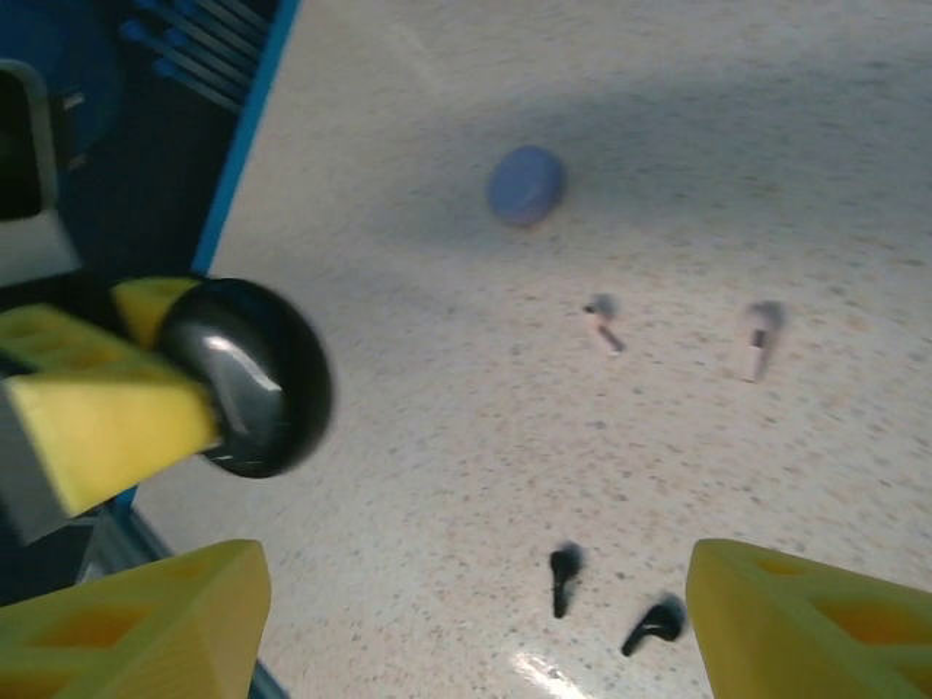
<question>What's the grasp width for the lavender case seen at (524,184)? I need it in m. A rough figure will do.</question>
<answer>Roughly 0.05 meters.</answer>
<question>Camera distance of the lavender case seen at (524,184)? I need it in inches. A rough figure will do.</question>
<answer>14 inches from the camera.</answer>
